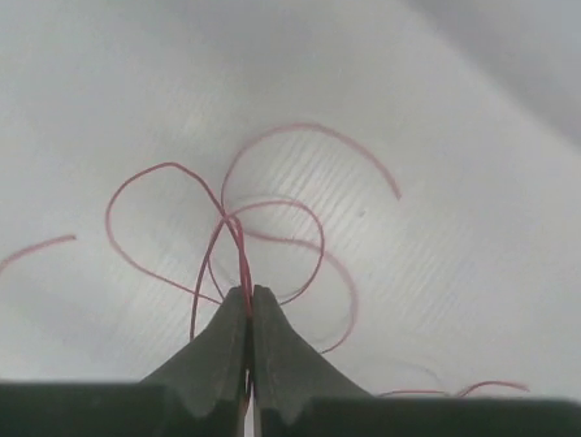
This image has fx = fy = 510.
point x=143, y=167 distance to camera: 26.9 centimetres
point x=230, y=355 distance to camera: 9.3 centimetres
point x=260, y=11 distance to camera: 26.2 centimetres
